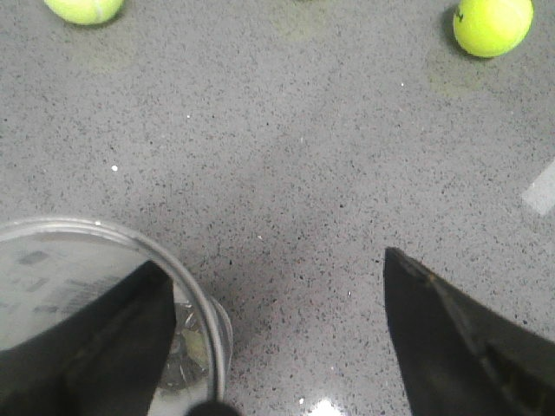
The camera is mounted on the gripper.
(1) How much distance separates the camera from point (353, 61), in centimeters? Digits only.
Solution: 40.0
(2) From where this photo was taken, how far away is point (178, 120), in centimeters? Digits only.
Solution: 35.1
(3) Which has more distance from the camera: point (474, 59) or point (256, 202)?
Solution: point (474, 59)
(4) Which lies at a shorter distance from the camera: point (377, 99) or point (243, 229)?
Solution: point (243, 229)
